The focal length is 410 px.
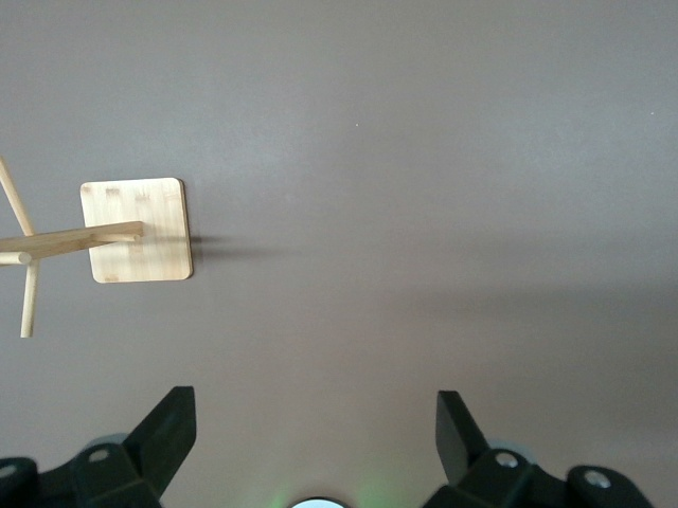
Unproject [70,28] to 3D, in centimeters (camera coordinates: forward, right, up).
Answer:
(60.7, -40.5, 34.4)

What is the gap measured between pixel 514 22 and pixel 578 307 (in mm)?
441

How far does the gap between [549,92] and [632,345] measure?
1.382 ft

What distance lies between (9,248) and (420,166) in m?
0.511

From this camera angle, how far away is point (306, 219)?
2.100 ft

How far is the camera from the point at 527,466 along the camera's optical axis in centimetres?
10.3

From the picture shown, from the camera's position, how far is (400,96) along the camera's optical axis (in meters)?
0.607

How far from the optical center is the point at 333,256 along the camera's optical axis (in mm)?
648

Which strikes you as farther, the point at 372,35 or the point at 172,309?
the point at 172,309

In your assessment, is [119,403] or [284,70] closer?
[284,70]

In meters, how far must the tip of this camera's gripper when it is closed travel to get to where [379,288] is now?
0.495

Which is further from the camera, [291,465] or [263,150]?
[291,465]

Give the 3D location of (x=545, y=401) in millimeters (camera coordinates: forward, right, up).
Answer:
(674, 335, -237)

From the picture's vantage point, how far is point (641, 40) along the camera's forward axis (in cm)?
58.4

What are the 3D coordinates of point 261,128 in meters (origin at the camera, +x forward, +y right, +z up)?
(0.621, -0.123, 0.197)

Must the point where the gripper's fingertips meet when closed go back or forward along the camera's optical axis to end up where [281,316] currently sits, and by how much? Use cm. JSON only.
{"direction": "forward", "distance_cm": 50.2}

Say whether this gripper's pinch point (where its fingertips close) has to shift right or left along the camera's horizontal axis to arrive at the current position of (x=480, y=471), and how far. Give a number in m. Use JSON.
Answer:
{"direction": "right", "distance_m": 0.045}

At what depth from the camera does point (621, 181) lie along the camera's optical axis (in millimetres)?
615

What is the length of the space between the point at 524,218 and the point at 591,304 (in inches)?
6.98

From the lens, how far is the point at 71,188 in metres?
0.645

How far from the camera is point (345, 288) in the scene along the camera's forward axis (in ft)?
2.151

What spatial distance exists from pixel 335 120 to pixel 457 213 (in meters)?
0.233

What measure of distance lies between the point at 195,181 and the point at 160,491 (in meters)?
0.569

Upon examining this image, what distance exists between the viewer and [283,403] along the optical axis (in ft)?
2.265

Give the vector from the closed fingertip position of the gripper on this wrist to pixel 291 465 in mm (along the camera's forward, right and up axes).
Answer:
(544, -77, -296)
